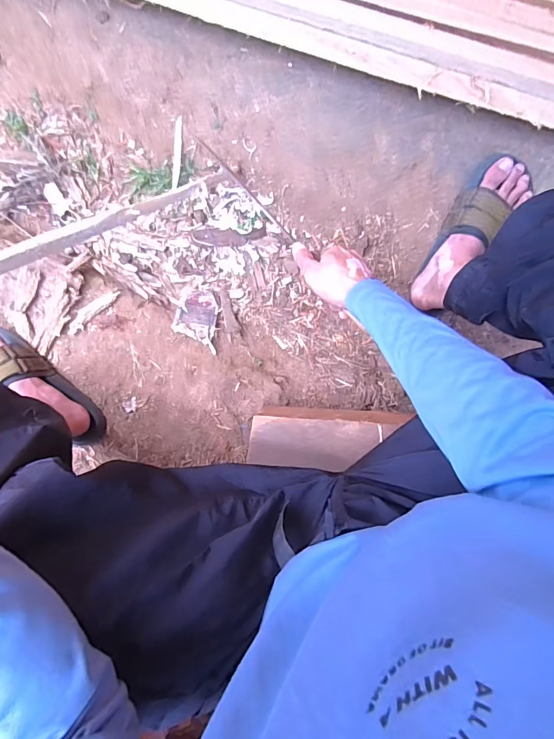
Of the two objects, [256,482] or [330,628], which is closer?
[330,628]

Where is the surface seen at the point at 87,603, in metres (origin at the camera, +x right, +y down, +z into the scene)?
(-0.147, 0.182, 0.314)

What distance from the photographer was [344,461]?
0.599 m

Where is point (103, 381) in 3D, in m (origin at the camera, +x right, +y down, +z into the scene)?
(-0.315, 0.023, 0.734)

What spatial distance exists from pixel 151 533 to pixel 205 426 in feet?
1.120

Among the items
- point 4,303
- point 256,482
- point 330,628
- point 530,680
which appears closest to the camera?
point 530,680

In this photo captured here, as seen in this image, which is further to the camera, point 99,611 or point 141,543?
point 141,543

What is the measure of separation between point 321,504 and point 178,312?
0.453 metres

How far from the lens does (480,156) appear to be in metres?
0.632

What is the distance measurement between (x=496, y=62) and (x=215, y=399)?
610mm

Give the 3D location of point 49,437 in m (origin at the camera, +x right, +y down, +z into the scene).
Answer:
(-0.289, 0.087, 0.512)

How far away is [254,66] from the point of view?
25.19 inches

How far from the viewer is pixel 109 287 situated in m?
0.736

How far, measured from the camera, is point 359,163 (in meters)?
0.673

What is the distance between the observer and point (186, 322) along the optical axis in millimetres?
746

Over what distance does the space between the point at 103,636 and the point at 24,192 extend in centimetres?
80.0

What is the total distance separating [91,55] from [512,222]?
73.2 centimetres

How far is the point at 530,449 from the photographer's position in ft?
0.992

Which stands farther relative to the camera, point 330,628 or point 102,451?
point 102,451

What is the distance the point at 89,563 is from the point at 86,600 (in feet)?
0.089

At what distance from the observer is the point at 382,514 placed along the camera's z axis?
15.67 inches

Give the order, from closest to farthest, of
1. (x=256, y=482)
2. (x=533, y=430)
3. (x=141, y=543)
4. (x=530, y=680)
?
(x=530, y=680)
(x=533, y=430)
(x=141, y=543)
(x=256, y=482)

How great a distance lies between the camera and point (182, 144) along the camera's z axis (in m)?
0.729
